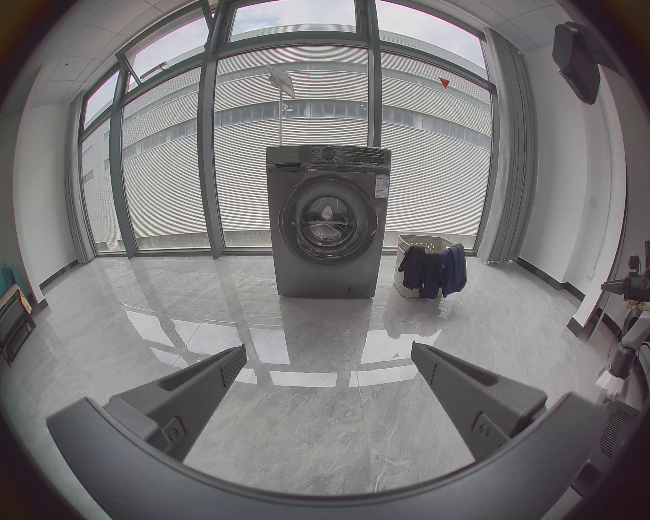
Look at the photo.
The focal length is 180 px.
Q1. Checking: how far is pixel (x=292, y=288) from my camera right now? Tell me briefly.
A1. Approximately 103.1 centimetres.

Q2. Report the point-to-point distance between pixel (x=397, y=123) and pixel (x=338, y=300). Tell me briefly.
A2. About 160.2 centimetres.

Q3. how far between pixel (x=292, y=288) and pixel (x=274, y=238)
Tell me briefly.
A3. Estimated: 32.3 centimetres.

Q4. Measure how much further back pixel (x=360, y=130) is relative to pixel (x=472, y=296). Tell me briefly.
A4. Something like 24.6 centimetres.

Q5. Guess how far pixel (x=397, y=123) is from the lens. Answer in a sentence.
A5. It's 127.6 centimetres away.

Q6. How far is pixel (x=360, y=130) from pixel (x=472, y=296)? Answer in a sentence.
A6. My estimate is 160.3 centimetres.

Q7. Could you check if pixel (x=290, y=346) is closer to the camera than 51 centimetres?
A7. No

